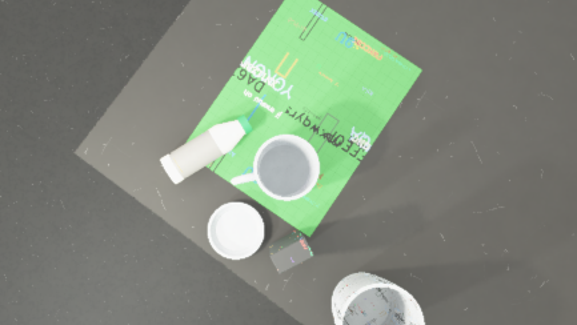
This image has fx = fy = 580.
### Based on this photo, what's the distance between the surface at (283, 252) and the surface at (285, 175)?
19.0 centimeters.

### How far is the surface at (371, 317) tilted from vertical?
90°.

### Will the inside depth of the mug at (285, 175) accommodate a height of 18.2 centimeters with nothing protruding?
No.

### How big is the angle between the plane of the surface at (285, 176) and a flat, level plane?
0°.

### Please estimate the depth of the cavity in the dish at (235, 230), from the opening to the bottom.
1.5 centimeters.

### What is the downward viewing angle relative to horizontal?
86°.

